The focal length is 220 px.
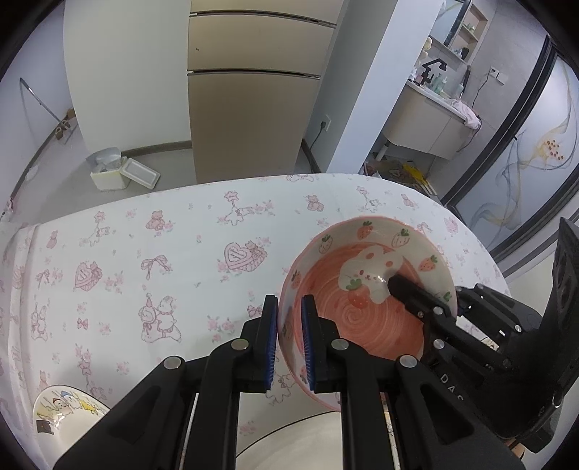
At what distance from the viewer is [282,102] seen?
776 mm

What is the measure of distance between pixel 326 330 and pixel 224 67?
879 mm

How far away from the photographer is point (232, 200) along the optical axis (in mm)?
273

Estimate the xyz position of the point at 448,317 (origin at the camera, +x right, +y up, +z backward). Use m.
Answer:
(0.107, -0.049, -0.115)

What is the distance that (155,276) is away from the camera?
202 mm

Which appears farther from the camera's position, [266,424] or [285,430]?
[266,424]

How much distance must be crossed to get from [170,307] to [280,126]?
2.987 ft

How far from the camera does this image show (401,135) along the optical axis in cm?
111.4

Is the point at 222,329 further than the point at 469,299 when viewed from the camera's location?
Yes

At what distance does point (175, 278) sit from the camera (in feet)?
0.679

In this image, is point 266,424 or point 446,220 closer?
point 266,424

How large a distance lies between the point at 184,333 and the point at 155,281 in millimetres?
63

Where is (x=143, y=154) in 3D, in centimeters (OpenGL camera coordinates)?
(-103.1, 64.2, -124.1)

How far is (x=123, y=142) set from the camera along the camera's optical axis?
1112 mm

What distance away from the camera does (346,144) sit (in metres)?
1.147

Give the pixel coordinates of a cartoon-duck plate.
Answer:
(61, 415)

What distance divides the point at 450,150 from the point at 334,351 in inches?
73.51

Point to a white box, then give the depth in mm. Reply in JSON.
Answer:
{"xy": [108, 177], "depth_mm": 939}

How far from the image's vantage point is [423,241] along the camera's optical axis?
13.2 cm
